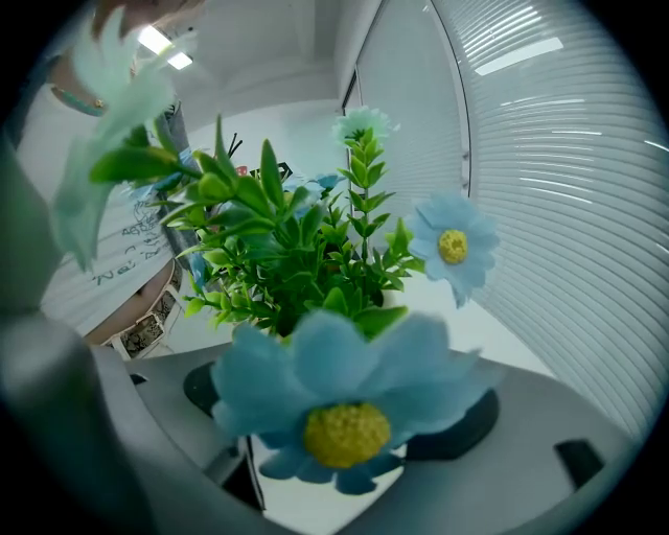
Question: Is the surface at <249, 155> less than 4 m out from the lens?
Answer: yes

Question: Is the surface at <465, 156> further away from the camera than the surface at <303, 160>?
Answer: no

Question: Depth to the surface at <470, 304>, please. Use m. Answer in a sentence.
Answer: The surface at <470, 304> sits about 0.35 m away.

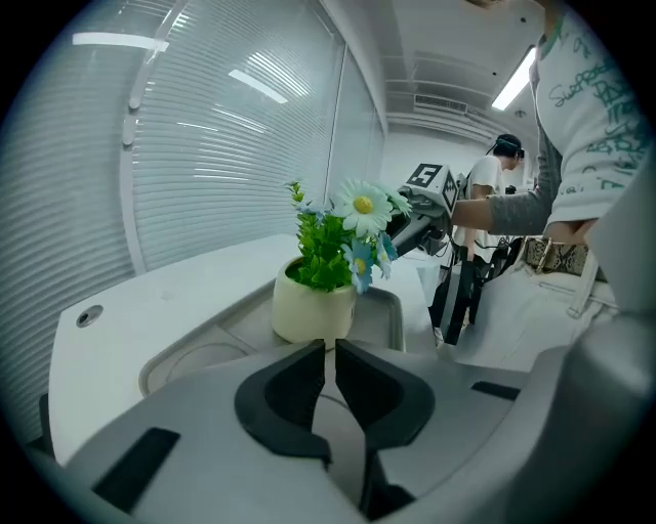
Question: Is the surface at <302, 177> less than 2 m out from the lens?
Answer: yes

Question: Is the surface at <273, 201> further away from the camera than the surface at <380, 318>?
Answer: yes

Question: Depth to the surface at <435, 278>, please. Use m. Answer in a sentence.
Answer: The surface at <435, 278> sits about 0.76 m away.

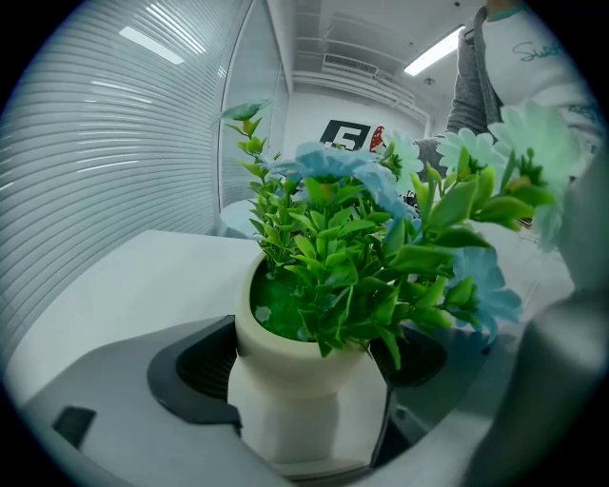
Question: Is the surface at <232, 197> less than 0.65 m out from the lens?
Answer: no

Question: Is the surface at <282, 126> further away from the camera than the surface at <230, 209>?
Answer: yes

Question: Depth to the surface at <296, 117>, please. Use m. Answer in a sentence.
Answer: The surface at <296, 117> sits about 2.17 m away.

